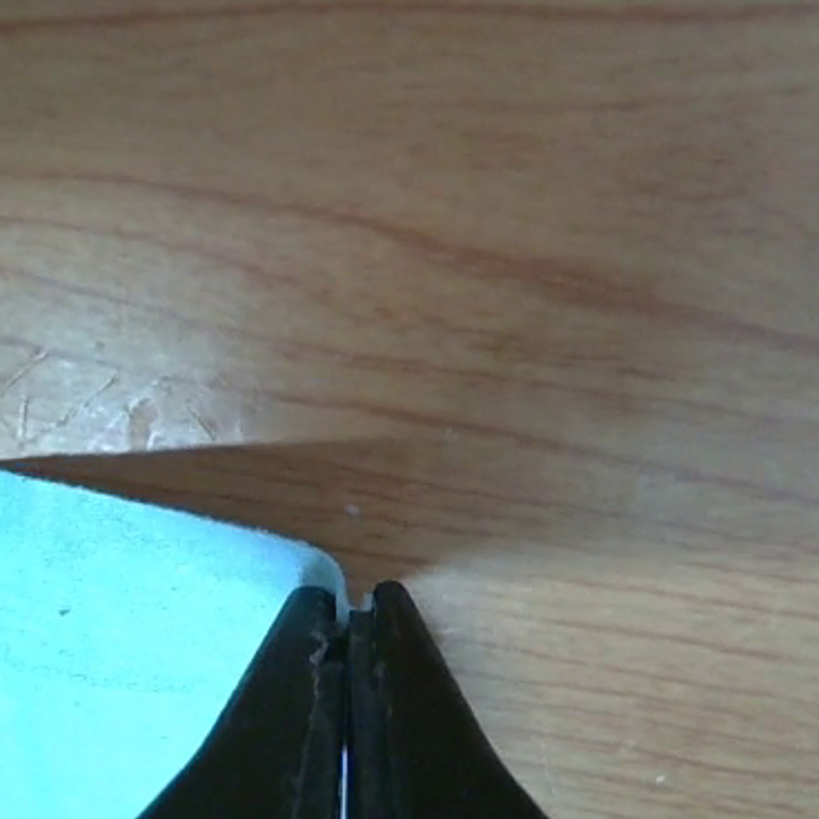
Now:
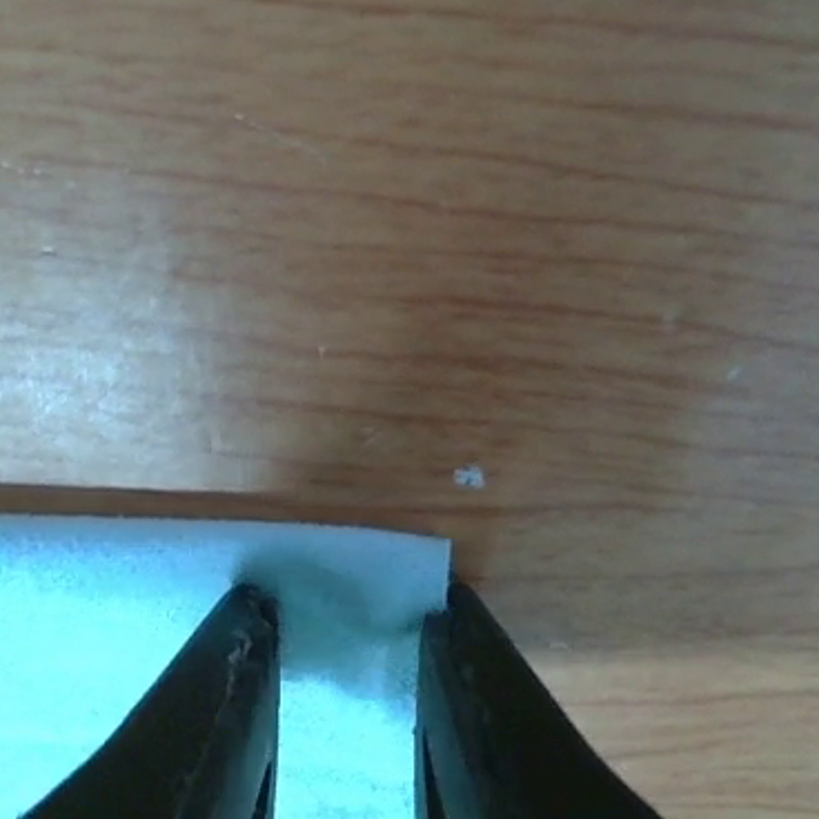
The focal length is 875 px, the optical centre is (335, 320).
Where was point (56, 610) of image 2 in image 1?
out of view
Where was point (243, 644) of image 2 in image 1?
on the gripper
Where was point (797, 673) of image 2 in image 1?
out of view
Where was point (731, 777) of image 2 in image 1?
out of view
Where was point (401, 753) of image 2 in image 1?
out of view
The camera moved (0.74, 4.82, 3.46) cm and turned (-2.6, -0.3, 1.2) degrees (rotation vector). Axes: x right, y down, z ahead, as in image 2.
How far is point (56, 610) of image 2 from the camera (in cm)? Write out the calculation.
Same point in image 1: out of view, so can't triangulate
Depth by eye ≈ 9.9 cm
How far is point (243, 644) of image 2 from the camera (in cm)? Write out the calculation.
Same point in image 1: it moves with the camera, so can't triangulate
Depth by eye ≈ 7.9 cm
